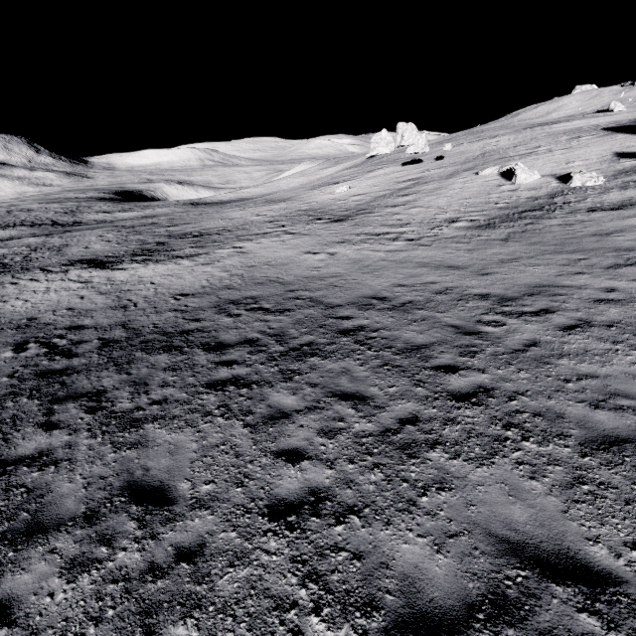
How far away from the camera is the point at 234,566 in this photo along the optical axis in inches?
163

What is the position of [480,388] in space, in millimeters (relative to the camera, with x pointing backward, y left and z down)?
(-6684, -3415, 1472)

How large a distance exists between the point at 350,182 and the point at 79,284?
3701 cm

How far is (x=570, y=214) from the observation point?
55.4ft

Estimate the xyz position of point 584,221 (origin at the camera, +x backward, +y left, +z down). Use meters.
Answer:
(-15.55, -13.05, -4.74)

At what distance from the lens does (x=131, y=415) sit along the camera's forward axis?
7.32m

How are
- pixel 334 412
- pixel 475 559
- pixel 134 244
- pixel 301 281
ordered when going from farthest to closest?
pixel 134 244 → pixel 301 281 → pixel 334 412 → pixel 475 559

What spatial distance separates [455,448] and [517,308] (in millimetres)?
6063

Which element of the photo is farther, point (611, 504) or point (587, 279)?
point (587, 279)

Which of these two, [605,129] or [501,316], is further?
[605,129]

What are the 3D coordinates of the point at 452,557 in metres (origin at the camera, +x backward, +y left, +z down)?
(-3.94, -1.67, 2.97)

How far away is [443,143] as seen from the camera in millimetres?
56375

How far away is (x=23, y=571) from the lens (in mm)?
4371

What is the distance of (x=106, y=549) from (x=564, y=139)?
4499 cm

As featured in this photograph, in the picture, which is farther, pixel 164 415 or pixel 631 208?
pixel 631 208

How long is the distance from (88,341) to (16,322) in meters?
5.83

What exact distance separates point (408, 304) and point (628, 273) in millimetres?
6929

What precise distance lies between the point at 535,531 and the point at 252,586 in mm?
3638

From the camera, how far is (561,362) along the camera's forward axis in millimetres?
7070

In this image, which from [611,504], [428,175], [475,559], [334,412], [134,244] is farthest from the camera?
[428,175]

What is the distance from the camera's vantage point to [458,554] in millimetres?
3973

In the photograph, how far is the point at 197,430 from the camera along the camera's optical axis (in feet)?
21.7

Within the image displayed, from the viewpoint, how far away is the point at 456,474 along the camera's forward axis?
4965mm
